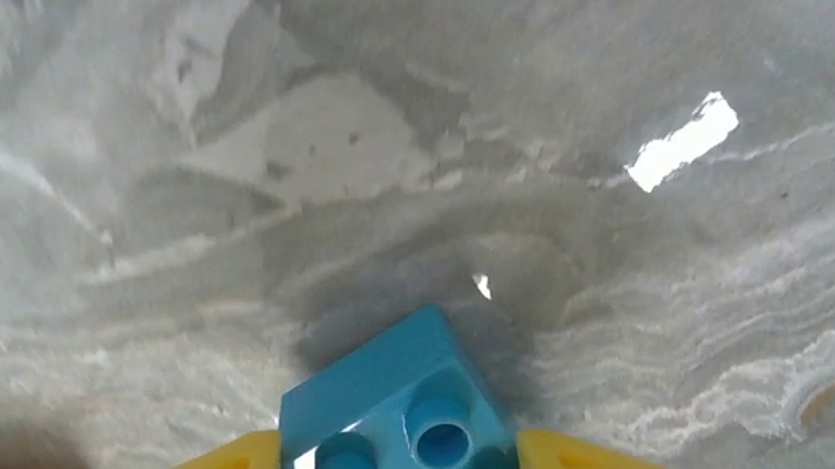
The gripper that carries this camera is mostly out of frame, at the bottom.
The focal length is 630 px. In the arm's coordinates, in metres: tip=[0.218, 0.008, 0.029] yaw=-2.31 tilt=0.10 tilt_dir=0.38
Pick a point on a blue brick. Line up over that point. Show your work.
Blue brick: pixel (399, 440)
Spot straight below the gripper: (405, 463)
Offset right in the image ≈ 0.000 m
Offset up in the image ≈ 0.005 m
Image right, in the arm's axes = (cos(yaw), sin(yaw)) = (cos(-2.31), sin(-2.31)) = (-0.674, -0.739)
Image up, in the arm's axes = (-sin(yaw), cos(yaw)) = (0.739, -0.674)
Move = offset right * image right + offset up * image up = 0.000 * (-0.674, -0.739) + 0.005 * (0.739, -0.674) = (0.004, -0.003) m
Goal = tip + move = (0.218, 0.008) + (0.004, -0.003) = (0.222, 0.005) m
Distance to move = sqrt(0.004^2 + (-0.003)^2) = 0.005 m
Lined up before moving (within 0.02 m)? 0.005 < 0.02, so yes
